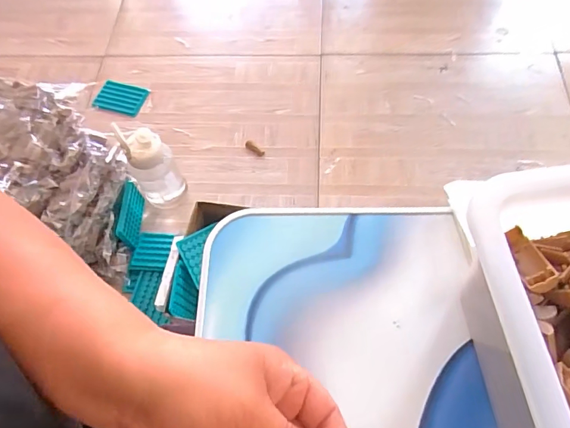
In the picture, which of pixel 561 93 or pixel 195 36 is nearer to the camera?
pixel 561 93

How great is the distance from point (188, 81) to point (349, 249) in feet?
3.004

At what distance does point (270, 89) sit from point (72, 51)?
1.883ft

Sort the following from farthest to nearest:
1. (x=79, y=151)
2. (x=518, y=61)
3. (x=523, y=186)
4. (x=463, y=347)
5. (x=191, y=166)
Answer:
1. (x=518, y=61)
2. (x=191, y=166)
3. (x=79, y=151)
4. (x=463, y=347)
5. (x=523, y=186)

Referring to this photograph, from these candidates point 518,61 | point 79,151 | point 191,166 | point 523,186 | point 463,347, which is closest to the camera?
point 523,186

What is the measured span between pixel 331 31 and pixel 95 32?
65.1 cm

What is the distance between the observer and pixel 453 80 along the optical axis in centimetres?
108.5

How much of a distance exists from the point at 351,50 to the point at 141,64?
1.858ft

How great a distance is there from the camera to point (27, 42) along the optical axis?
1207mm

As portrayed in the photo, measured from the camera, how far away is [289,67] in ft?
3.716

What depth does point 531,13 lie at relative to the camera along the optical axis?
1211mm

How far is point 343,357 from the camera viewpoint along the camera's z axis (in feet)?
1.034

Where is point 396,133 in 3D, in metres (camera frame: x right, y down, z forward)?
(0.265, -0.191, 1.026)

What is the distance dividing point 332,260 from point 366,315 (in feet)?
0.163

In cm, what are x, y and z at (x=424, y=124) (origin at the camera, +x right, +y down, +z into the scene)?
(33.7, -21.4, 103.8)

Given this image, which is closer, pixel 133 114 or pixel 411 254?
pixel 411 254

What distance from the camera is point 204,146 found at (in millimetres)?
1027

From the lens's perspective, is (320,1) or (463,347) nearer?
(463,347)

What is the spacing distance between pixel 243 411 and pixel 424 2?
126.0 cm

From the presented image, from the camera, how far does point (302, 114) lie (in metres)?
1.058

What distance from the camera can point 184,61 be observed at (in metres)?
1.166

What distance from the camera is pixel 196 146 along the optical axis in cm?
103.2

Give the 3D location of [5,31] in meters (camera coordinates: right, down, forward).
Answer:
(-0.810, -0.530, 1.251)
